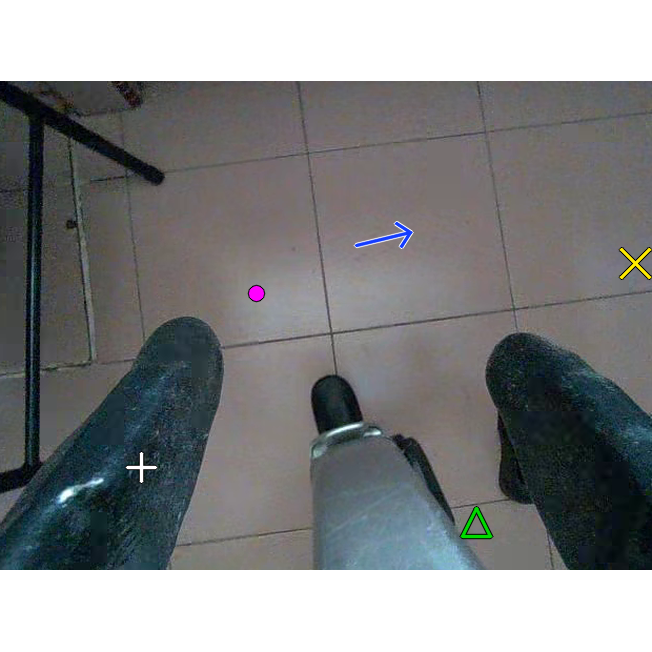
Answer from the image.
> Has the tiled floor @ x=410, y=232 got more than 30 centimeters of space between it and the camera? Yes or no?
yes
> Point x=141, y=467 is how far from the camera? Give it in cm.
6.0 centimeters
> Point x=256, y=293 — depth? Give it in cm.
66.7 centimeters
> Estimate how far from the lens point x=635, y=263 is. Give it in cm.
67.3 centimeters
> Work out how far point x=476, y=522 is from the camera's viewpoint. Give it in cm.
64.5 centimeters
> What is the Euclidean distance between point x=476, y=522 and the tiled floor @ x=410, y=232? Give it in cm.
45.7 centimeters
